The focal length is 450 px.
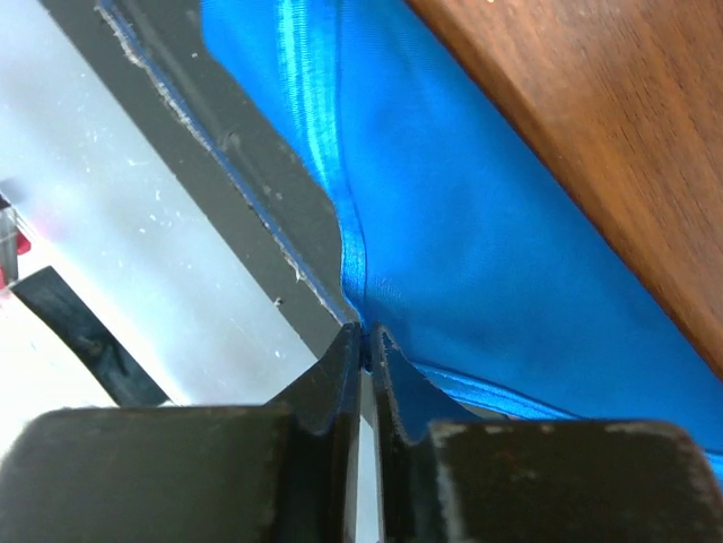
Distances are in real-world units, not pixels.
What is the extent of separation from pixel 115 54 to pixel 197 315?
0.210m

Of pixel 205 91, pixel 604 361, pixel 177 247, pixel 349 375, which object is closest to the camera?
pixel 349 375

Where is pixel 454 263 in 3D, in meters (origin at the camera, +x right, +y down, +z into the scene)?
(0.029, -0.005, 0.154)

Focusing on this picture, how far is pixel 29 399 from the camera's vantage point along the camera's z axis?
79.5 centimetres

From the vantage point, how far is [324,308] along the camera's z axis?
0.251 meters

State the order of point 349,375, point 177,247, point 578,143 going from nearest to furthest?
point 349,375, point 578,143, point 177,247

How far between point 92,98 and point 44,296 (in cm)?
73.0

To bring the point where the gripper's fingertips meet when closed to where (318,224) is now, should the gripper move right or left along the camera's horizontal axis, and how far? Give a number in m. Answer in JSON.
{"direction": "left", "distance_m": 0.024}

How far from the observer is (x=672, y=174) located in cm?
11.7

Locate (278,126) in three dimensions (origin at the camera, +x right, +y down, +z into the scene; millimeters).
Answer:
(-32, -53, 153)

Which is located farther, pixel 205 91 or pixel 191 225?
pixel 191 225

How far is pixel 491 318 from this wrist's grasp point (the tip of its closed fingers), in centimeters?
4.7

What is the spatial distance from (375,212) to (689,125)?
91mm

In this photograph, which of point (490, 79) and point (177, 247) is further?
point (177, 247)

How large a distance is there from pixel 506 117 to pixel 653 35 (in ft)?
0.134

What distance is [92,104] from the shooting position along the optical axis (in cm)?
26.8

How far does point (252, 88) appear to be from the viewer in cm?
14.9

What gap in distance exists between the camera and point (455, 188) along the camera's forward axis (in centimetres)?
14.3

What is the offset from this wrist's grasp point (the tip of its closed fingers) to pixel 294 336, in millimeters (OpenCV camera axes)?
(-49, 20, 145)

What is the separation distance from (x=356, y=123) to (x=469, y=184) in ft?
0.133

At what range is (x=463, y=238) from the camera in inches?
5.88

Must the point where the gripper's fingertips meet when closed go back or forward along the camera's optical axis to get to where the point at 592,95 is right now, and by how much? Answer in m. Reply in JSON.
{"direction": "back", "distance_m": 0.032}

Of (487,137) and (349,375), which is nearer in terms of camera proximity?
(349,375)

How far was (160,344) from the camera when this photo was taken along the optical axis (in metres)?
0.501

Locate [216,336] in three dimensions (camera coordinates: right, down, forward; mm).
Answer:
(-132, 49, 379)

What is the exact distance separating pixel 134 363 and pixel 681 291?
0.959 metres

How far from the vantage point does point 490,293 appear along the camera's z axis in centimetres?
15.6
